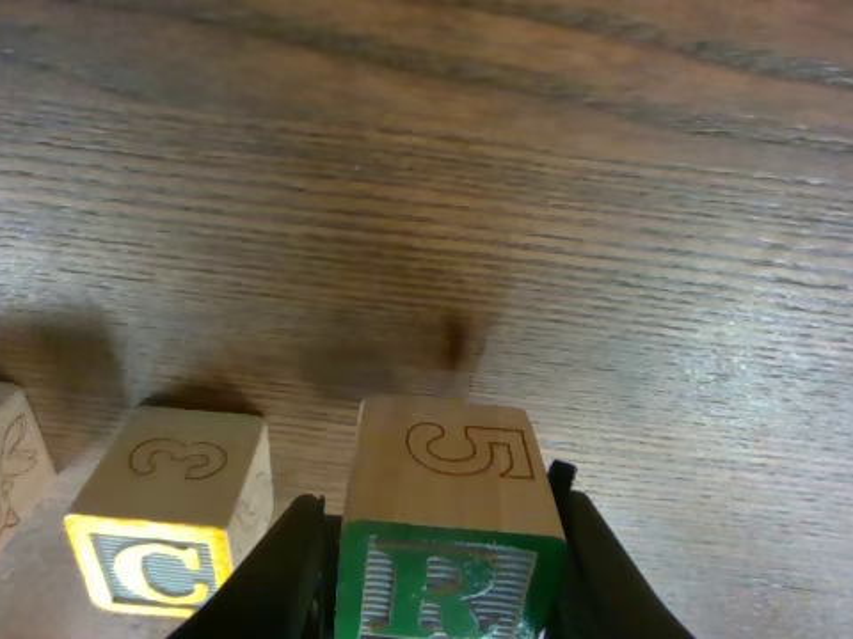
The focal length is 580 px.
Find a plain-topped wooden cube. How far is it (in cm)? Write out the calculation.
Pixel: (454, 542)
Endpoints: (343, 518), (558, 518)
Apparent size = 558 - 343 = 215 px
Real size ~ 2.9 cm
Depth = focal length * real size / apparent size = 580 * 2.9 / 215 = 7.8 cm
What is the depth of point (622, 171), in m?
0.095
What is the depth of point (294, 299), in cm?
11.1
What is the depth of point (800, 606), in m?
0.155
